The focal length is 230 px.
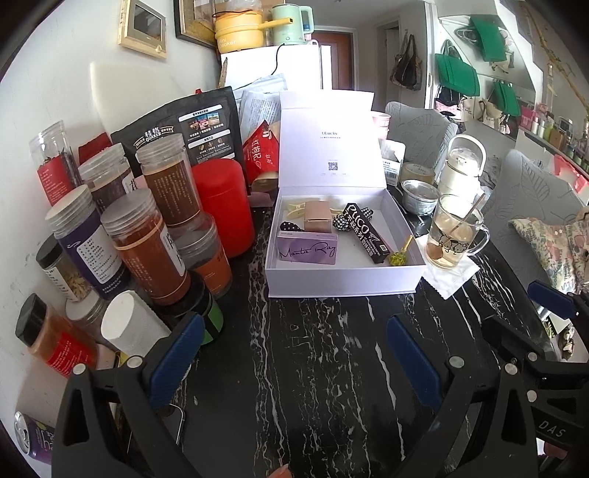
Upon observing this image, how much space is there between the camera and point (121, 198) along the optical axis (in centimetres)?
17.6

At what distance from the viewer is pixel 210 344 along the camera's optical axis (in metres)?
0.266

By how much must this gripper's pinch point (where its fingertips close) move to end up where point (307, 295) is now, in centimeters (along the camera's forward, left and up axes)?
(18.4, -2.0, -3.1)

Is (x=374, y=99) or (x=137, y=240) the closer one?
(x=137, y=240)

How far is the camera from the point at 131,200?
164 millimetres

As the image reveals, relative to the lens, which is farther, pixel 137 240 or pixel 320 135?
pixel 320 135

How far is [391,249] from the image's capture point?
0.371 meters

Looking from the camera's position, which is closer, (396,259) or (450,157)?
(396,259)

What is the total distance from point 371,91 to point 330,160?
125.71 inches

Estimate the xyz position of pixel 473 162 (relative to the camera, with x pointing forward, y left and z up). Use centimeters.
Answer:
(33.5, -37.8, 18.1)

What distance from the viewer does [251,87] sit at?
0.522 meters

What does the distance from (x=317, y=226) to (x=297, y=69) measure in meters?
0.898

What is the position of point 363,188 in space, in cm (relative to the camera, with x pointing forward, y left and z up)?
(43.2, -14.1, 12.2)

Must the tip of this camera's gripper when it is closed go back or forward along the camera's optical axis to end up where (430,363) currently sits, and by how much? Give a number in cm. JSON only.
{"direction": "back", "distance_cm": 6.5}

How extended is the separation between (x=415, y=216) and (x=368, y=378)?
36.6cm

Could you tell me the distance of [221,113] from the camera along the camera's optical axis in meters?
0.350

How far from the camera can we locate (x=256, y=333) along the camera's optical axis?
10.93 inches

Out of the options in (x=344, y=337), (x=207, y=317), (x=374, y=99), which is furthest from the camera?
(x=374, y=99)

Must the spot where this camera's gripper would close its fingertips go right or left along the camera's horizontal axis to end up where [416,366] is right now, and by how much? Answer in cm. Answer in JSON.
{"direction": "right", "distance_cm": 5.0}

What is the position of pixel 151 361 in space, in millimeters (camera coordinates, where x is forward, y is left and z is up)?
(65, 53, -42)

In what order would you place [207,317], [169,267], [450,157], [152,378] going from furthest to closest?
1. [450,157]
2. [207,317]
3. [169,267]
4. [152,378]

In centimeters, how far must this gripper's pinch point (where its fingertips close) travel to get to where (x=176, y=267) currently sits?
14.7

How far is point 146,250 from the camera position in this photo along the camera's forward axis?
6.83 inches

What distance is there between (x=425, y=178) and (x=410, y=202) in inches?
5.92

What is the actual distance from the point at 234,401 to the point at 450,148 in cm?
59.2

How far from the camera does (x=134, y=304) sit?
16.3 centimetres

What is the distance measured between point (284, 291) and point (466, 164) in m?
0.436
